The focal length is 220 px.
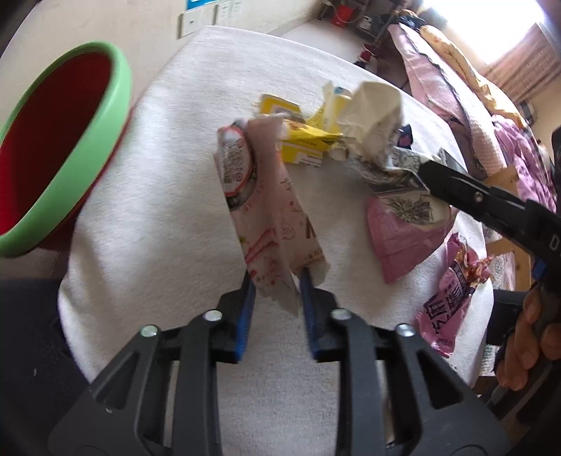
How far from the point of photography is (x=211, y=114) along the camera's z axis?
0.552ft

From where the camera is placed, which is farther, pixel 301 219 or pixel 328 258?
pixel 328 258

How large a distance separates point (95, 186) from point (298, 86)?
0.749ft

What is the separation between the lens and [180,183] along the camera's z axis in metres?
0.142

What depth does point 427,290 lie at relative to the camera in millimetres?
178

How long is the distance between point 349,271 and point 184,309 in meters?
0.123

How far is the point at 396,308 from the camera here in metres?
0.161

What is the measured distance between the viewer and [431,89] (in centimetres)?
44.3

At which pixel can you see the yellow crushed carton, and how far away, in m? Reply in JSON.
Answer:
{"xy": [309, 140], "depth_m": 0.143}

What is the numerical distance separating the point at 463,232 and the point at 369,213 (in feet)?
0.659

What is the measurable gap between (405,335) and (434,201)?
70 millimetres

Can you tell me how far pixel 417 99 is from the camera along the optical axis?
1.618ft

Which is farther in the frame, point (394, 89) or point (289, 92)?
point (289, 92)

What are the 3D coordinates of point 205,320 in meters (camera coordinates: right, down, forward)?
(-0.028, 0.038, 0.072)

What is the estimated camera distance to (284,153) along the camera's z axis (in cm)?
15.5

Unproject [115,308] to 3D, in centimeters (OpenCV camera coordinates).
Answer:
(-10.5, 5.6, 10.0)

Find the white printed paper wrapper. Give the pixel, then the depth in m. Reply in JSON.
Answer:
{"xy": [382, 140], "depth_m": 0.082}

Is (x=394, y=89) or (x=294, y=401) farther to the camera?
(x=294, y=401)

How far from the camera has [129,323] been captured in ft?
0.333
